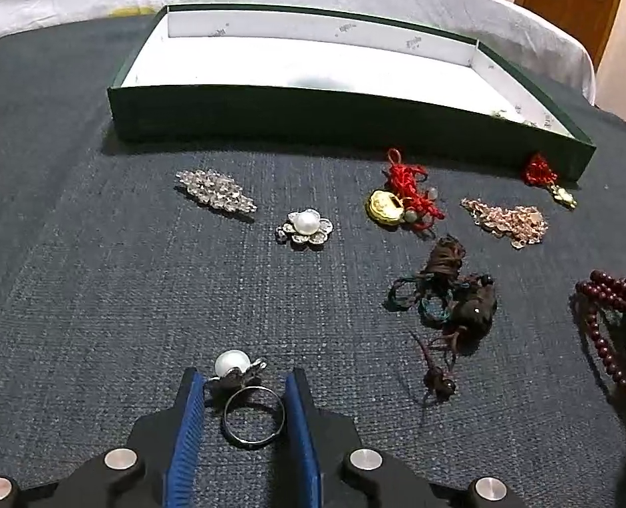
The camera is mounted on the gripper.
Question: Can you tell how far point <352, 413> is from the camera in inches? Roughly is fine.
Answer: 5

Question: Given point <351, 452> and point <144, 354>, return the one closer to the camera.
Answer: point <351, 452>

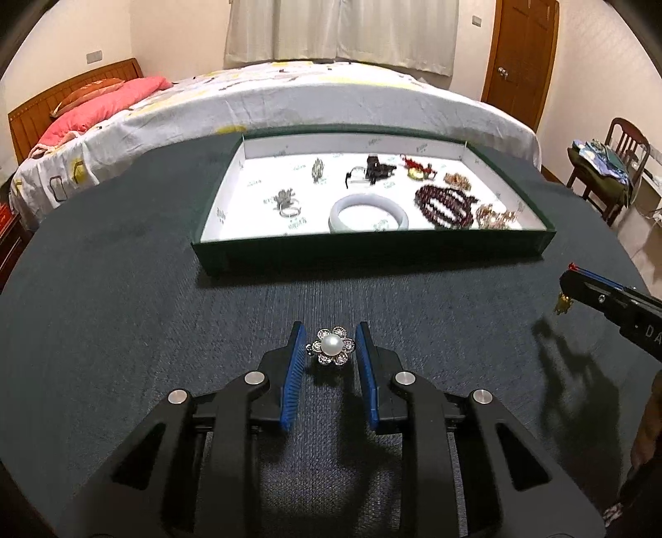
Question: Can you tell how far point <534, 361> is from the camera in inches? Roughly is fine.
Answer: 5

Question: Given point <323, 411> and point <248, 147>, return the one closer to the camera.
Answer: point <323, 411>

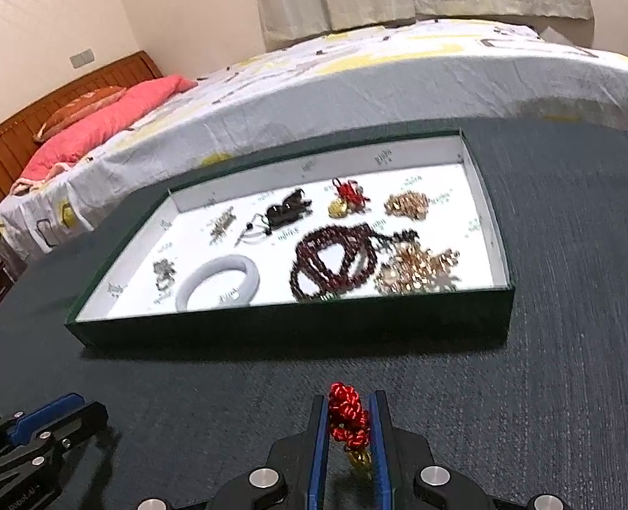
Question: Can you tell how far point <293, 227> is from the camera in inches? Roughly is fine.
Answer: 12

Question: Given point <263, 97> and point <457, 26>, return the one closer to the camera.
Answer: point <263, 97>

